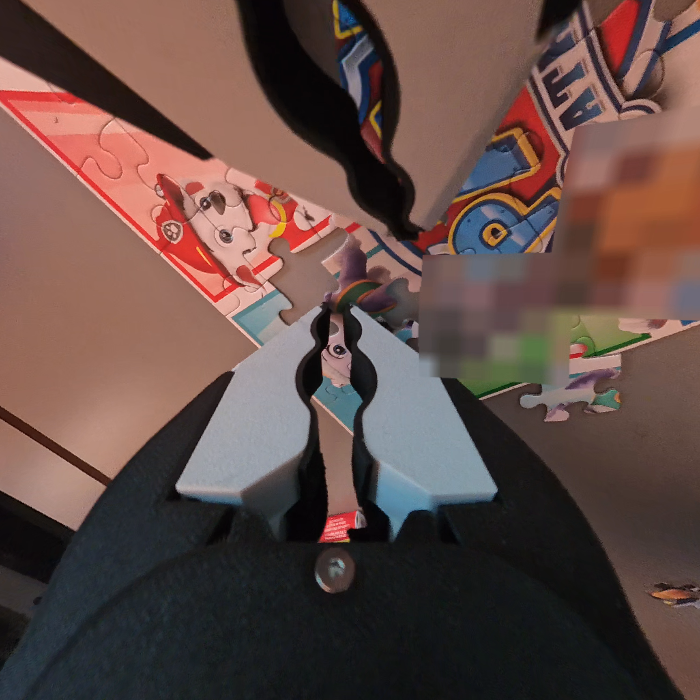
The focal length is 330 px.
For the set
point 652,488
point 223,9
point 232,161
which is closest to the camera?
point 223,9

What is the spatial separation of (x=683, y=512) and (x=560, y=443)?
0.343 ft

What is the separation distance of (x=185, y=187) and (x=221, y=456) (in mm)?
111

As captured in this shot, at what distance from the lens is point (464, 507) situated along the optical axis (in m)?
0.06

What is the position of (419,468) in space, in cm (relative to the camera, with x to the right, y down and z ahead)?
(1.4, 2.4, 7.0)

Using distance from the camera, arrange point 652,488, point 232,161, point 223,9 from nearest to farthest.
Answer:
1. point 223,9
2. point 232,161
3. point 652,488

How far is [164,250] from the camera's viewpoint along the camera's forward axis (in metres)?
0.14

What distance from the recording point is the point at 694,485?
198 millimetres

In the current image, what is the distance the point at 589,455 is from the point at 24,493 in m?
0.52

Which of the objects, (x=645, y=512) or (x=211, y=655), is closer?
(x=211, y=655)

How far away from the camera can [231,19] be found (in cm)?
3.9

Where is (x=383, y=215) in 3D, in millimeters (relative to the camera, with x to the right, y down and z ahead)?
(8, -35, 83)

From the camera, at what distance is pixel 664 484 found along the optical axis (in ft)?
0.66

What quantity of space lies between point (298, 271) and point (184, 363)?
0.10 meters

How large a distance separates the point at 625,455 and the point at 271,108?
236 millimetres

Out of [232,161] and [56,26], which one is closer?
[56,26]

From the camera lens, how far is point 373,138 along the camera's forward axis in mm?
109

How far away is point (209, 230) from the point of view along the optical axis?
0.446ft

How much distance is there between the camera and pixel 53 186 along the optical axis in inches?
5.16

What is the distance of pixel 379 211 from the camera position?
81 millimetres

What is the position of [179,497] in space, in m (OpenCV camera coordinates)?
(-0.034, 0.028, 0.063)

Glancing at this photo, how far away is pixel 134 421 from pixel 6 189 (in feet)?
0.51

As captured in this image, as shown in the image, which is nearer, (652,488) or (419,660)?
(419,660)
